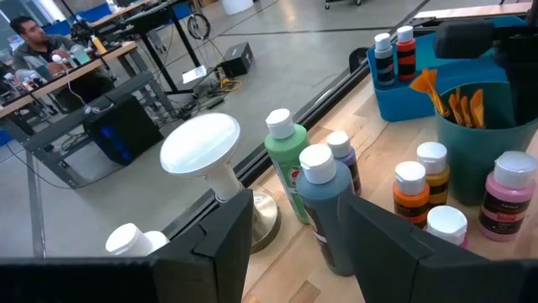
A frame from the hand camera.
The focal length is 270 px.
If the gripper pushed the teal cup at 475,146 sideways away from itself, which way would the teal cup at 475,146 slide, right or left, from the camera's view?
=> Right
Splitting the picture with one vertical line so the teal cup at 475,146 and the blue-labelled bottle at 324,179 land on different sides, which side gets the blue-labelled bottle at 324,179: left or right?
=> Left
